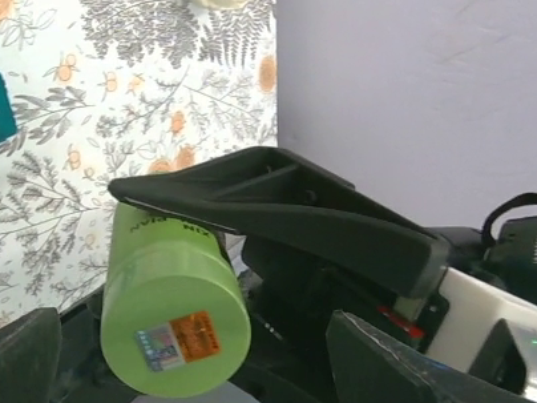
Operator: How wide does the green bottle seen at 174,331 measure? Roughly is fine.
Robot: About 5 cm across.
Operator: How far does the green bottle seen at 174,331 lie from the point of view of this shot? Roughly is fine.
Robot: The camera is 17 cm from the green bottle seen at 174,331.
